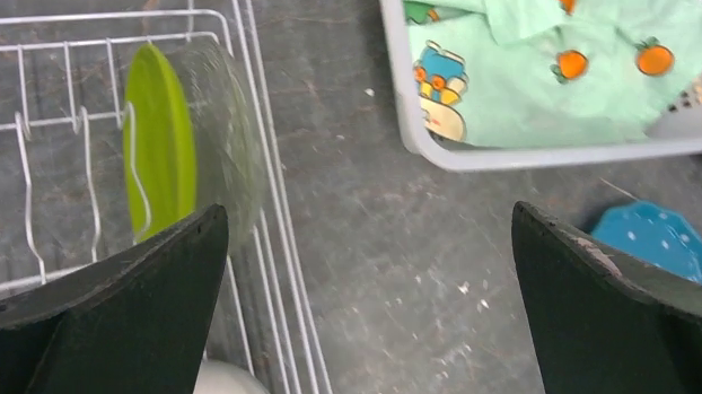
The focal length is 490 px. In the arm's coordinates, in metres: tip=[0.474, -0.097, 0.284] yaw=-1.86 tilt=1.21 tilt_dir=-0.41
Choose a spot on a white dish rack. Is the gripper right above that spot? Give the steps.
White dish rack: pixel (9, 111)
Spot straight below the gripper: (269, 271)
Gap right in the image ≈ -0.202 m
Gap up in the image ≈ 0.115 m
Image right, in the arm's axes = (cos(yaw), sin(yaw)) = (cos(-1.86), sin(-1.86)) = (-0.285, -0.958)
Image up, in the arm's axes = (-sin(yaw), cos(yaw)) = (0.958, -0.285)
Move = gap right × image right + gap up × image up = -0.202 × (-0.285, -0.958) + 0.115 × (0.958, -0.285) = (0.168, 0.161) m
Goal = tip + move = (0.474, -0.097) + (0.168, 0.161) = (0.642, 0.064) m
Length of the move = √(0.168² + 0.161²) = 0.233 m
Lined up (within 0.02 m)? 0.233 ≥ 0.02, so no
